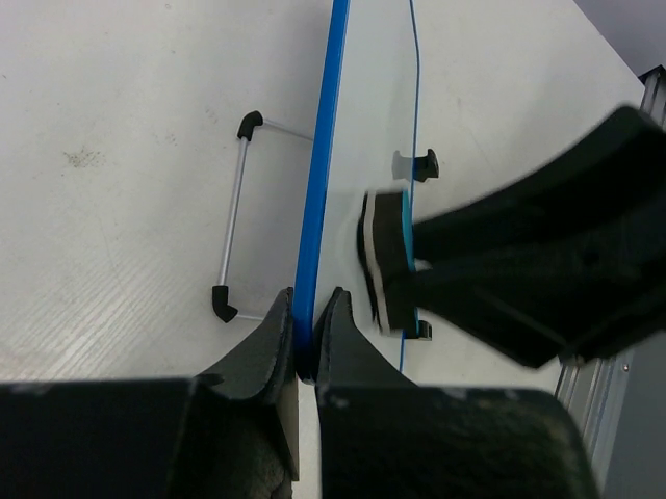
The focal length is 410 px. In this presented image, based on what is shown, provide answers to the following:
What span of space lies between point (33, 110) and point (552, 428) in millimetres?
315

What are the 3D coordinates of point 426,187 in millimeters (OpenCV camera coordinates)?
(88, -62, 378)

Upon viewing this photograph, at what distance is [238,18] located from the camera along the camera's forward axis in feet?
1.08

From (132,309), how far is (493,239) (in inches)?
8.40

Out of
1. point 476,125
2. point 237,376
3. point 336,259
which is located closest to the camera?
point 237,376

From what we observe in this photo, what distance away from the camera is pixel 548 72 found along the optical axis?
51.0 centimetres

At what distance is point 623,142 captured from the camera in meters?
0.17

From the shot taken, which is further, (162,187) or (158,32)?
(158,32)

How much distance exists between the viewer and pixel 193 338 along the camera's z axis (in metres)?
0.26

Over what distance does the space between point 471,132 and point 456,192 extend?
77 millimetres

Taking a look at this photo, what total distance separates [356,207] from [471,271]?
55 mm

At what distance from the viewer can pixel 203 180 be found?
289 millimetres

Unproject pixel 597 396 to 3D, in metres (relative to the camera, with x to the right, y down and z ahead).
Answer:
(0.279, 0.149, 0.423)

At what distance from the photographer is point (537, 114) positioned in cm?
48.0

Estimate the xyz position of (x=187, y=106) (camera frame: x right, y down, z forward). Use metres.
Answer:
(-0.104, -0.107, 0.295)

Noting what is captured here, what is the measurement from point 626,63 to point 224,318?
75.1cm

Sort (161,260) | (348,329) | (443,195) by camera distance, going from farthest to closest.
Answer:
(443,195) > (161,260) > (348,329)

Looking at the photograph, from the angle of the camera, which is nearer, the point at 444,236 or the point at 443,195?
the point at 444,236

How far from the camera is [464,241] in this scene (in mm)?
201

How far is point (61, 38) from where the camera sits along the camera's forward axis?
0.27 metres

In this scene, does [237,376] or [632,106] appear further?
[632,106]

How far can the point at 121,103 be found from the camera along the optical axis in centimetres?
27.5

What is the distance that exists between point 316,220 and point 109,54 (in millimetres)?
248
